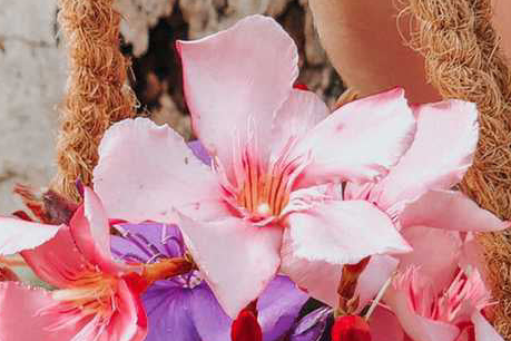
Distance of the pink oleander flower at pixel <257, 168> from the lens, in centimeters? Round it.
It's about 43 centimeters away.

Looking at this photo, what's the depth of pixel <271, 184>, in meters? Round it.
Depth: 0.43 meters.

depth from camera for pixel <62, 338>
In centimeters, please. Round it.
Pixel <62, 338> sits about 43 centimeters away.

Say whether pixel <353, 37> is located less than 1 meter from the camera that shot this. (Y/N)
Y

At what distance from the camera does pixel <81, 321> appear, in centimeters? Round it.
Around 43 centimeters.

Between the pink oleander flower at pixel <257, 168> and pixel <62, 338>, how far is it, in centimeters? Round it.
Estimated: 6 centimeters.

